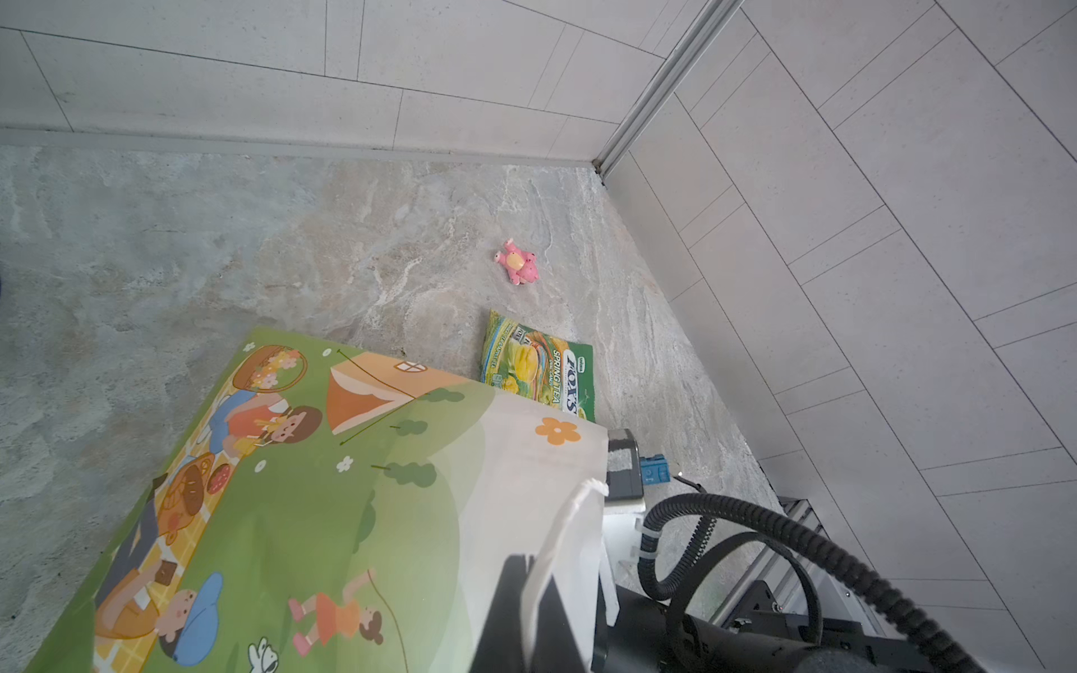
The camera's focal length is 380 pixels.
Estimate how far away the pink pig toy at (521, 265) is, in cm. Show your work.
Actual size: about 6.8 cm
Edge pixels: (504, 244), (534, 281)
Apparent size = sqrt((534 - 504)^2 + (281 - 244)^2) = 48 px
Distance from the camera = focal length * actual size / apparent size = 380 * 6.8 / 48 = 53.8 cm
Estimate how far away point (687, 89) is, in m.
0.67
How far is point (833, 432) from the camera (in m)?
0.61
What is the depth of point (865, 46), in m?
0.49
